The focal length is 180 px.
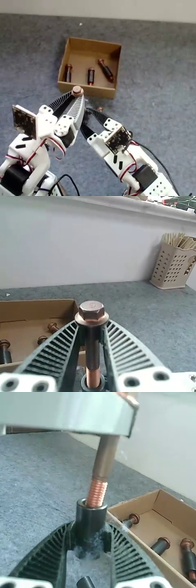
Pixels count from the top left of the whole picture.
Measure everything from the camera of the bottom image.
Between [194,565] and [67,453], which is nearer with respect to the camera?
[194,565]

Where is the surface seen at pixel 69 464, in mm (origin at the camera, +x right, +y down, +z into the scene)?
(-79, -71, 515)

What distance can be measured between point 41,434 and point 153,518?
53.5cm

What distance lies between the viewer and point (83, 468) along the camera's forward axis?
19.99 inches

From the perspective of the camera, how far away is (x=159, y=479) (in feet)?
1.68

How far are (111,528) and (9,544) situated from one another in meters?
0.20

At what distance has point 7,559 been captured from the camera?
0.780 feet

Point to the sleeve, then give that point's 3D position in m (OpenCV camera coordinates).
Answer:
[90, 514], at (-0.004, 0.014, 0.105)

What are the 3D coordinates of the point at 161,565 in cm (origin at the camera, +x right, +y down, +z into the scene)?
(7.3, 8.8, 21.4)

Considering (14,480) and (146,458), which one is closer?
(14,480)

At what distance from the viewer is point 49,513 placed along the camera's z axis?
327 millimetres

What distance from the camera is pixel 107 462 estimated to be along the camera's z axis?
0.10 meters

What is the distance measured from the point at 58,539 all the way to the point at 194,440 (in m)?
0.43

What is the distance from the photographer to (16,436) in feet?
2.07

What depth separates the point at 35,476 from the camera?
425mm

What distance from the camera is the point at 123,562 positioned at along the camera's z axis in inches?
3.42

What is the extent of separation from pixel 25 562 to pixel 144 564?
0.176ft

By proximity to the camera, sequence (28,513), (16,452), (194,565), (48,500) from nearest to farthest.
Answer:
(194,565), (28,513), (48,500), (16,452)
